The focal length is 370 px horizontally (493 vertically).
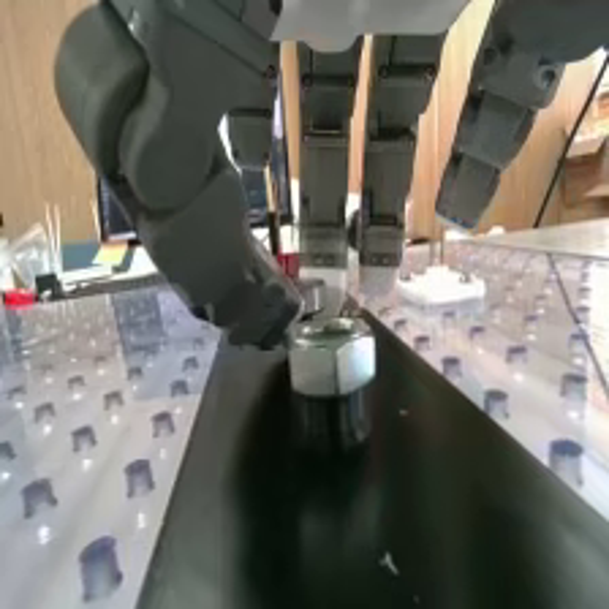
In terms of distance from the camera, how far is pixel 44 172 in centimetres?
241.7

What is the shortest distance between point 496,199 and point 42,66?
3232 mm

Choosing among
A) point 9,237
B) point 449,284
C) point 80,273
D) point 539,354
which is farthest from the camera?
point 9,237

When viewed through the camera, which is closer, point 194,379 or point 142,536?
point 142,536

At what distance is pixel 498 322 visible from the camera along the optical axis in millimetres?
162

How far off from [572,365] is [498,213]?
3119 mm

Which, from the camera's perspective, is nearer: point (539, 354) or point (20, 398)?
point (539, 354)

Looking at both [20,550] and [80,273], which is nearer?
[20,550]

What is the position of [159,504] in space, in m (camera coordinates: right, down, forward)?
(-0.034, 0.034, 0.084)

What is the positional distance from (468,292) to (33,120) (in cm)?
300.5

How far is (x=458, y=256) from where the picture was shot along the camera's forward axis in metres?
0.329

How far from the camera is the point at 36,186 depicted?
2415mm

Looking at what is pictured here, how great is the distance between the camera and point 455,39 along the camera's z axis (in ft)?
8.687

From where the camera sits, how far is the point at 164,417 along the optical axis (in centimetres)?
12.0

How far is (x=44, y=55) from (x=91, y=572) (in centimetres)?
309.2

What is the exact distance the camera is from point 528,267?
253 mm

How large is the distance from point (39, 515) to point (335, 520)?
0.232ft

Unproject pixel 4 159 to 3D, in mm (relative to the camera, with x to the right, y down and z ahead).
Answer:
(-1955, -699, 2375)

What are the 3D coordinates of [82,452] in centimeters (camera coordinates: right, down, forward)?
(-6.5, 3.3, 10.7)

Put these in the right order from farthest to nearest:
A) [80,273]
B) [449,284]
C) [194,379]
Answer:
[80,273] → [449,284] → [194,379]

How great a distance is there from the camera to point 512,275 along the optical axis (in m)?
0.236

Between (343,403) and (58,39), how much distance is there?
3091mm

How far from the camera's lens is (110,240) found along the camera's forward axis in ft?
3.330
